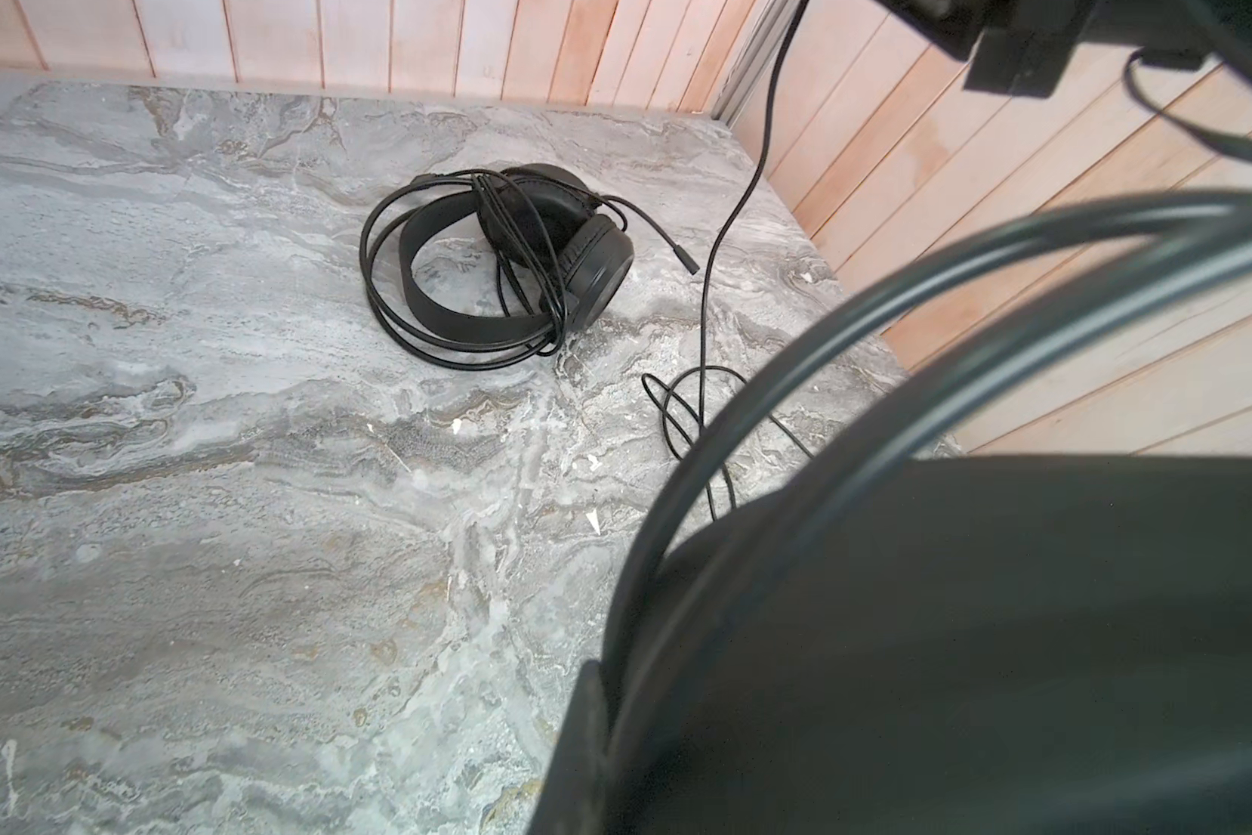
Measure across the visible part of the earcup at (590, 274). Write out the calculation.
Actual span: about 5.5 cm
Opposite edges: (561, 252), (614, 292)
Span in pixels = sqrt((614 - 561)^2 + (292 - 252)^2) = 66 px
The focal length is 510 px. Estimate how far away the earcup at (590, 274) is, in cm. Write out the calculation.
Distance = focal length * actual span / span in pixels = 510 * 5.5 / 66 = 42.5 cm
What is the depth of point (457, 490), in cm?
38.3
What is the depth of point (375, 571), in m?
0.34
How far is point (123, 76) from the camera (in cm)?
44.8
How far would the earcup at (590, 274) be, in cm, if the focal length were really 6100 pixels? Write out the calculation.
Distance = focal length * actual span / span in pixels = 6100 * 5.5 / 66 = 508.3 cm
